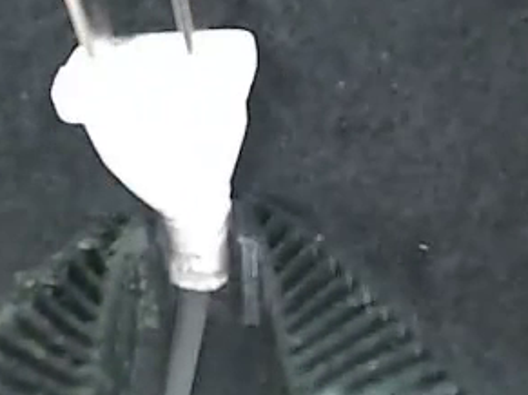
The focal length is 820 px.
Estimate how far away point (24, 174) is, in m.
0.113
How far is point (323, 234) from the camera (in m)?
0.117
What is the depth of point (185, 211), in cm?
11.3
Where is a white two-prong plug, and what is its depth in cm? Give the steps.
Location: (156, 98)
Edge pixels: (56, 107), (246, 119)
Span in the image = sqrt((246 - 56)^2 + (119 - 107)^2) = 190 px
Actual span ≈ 2.4 cm
Distance from the camera = focal length * actual span / span in the image = 820 * 2.4 / 190 = 10.4 cm
